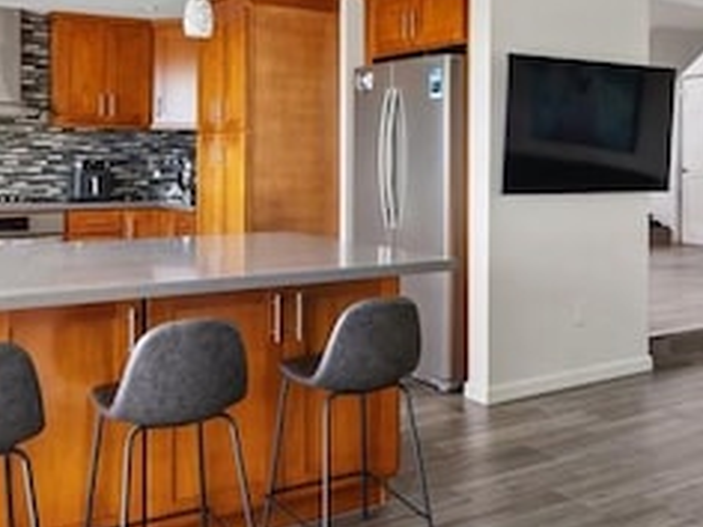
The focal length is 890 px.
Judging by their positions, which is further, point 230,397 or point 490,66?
point 490,66

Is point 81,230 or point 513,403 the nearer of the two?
point 513,403

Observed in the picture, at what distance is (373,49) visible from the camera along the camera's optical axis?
5.43 metres

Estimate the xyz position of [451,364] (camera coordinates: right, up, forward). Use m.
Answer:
(0.55, -0.53, 4.94)

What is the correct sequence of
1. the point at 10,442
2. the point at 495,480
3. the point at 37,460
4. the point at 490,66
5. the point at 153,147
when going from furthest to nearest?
the point at 153,147
the point at 490,66
the point at 495,480
the point at 37,460
the point at 10,442

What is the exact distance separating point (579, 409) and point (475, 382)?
54cm

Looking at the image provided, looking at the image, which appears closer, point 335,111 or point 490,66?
point 490,66

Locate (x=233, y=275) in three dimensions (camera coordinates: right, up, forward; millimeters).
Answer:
(-353, -27, 2738)

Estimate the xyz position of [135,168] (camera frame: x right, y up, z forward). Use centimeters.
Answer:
(-171, 78, 712)

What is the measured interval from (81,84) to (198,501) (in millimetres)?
4297

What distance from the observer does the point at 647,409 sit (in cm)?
460

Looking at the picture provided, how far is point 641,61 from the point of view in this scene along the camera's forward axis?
5033 mm

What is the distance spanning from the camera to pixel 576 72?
4774 mm

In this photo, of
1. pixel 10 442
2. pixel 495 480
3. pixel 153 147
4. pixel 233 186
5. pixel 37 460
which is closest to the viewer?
pixel 10 442

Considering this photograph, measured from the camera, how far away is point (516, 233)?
15.5 ft

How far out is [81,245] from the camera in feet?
11.4

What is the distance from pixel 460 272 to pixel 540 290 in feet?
1.46

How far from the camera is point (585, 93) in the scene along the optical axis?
481cm

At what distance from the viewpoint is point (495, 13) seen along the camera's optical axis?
177 inches

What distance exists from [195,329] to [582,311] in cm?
307

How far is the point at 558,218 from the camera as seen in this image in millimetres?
4863

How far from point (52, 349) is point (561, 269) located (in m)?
3.02

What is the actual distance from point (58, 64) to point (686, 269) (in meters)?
6.36
